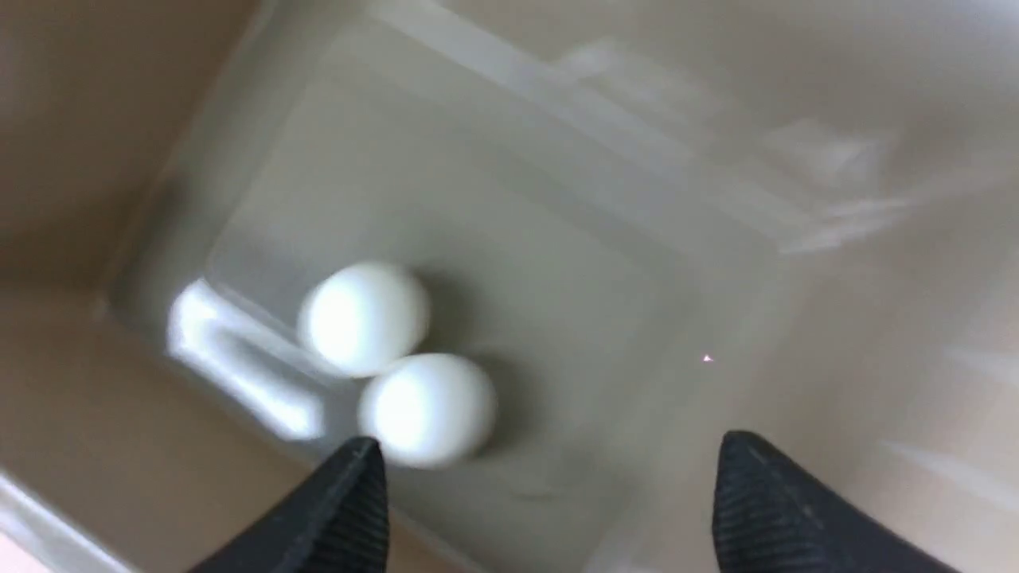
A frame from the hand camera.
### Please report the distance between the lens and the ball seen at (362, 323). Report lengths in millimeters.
Roughly 241 mm.

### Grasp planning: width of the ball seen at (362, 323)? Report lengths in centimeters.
Roughly 4.3 cm.

